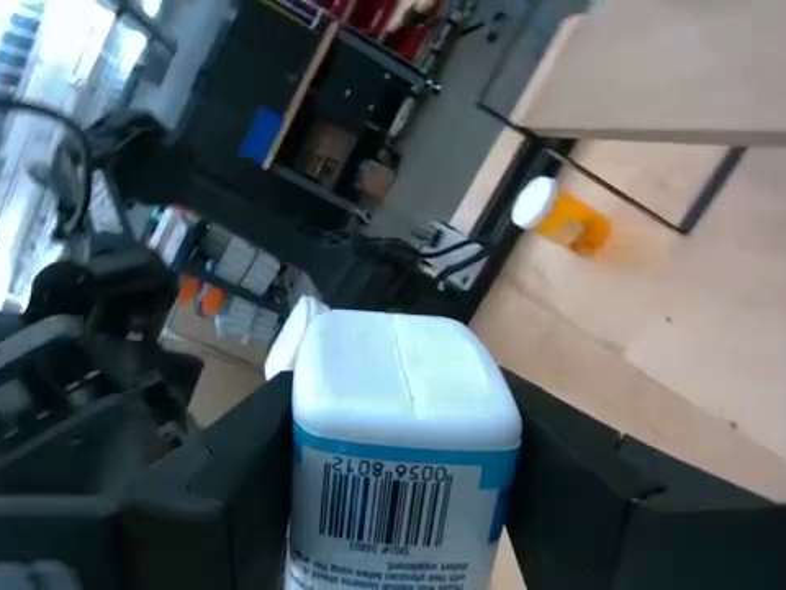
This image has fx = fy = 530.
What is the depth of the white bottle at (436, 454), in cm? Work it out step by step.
Physical size: about 3.3 cm
Edges: (294, 448), (516, 458)
Size in the image = sqrt((516 - 294)^2 + (458 - 448)^2) = 222 px
Depth = focal length * physical size / size in the image = 530 * 3.3 / 222 = 7.9 cm
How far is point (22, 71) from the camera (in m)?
3.561
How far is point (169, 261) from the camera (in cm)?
246.6
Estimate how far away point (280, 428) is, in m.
0.082
